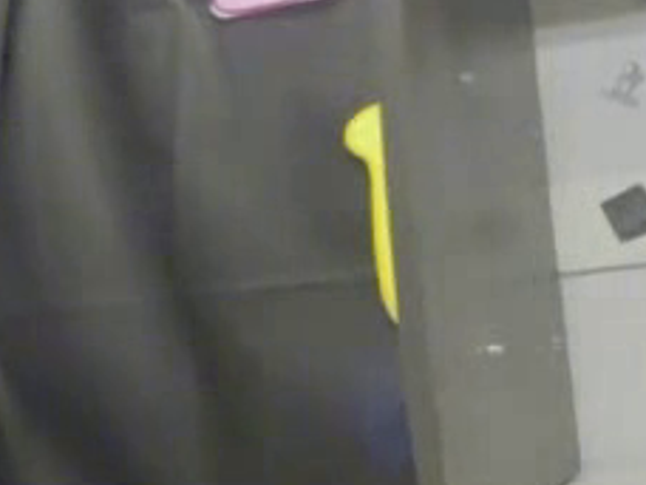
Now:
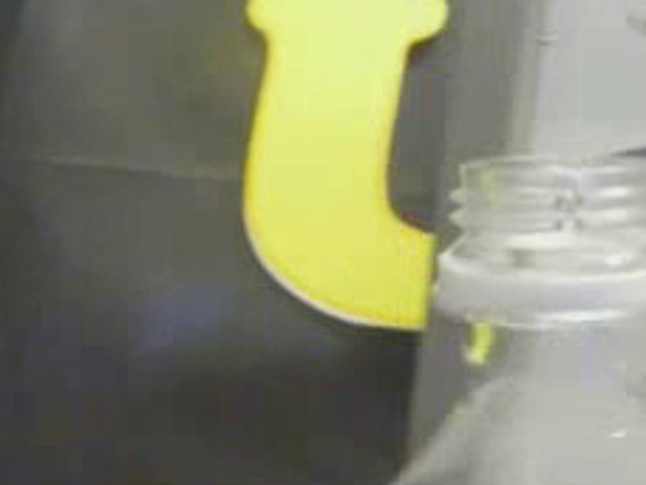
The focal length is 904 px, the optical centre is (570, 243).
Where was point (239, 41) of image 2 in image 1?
[347, 166]
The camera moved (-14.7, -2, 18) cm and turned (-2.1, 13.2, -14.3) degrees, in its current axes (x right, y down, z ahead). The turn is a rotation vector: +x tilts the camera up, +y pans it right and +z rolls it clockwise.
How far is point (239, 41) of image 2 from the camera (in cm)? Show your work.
In image 1: (347, 166)
Lens distortion: too large to triangulate
Estimated depth ~ 76.8 cm
